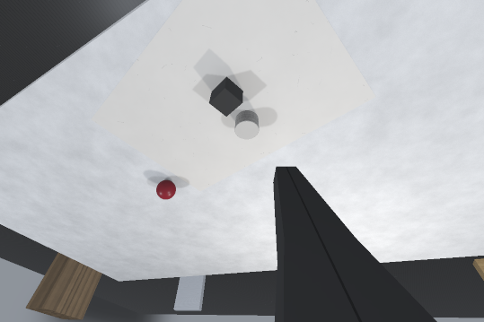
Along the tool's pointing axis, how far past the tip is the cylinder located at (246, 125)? approx. 9.0 in
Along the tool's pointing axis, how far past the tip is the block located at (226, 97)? approx. 8.6 in
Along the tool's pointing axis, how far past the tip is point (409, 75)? approx. 8.7 in
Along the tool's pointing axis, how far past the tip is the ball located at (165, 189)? approx. 10.8 in
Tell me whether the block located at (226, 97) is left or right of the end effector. left
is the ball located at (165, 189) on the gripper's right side nope
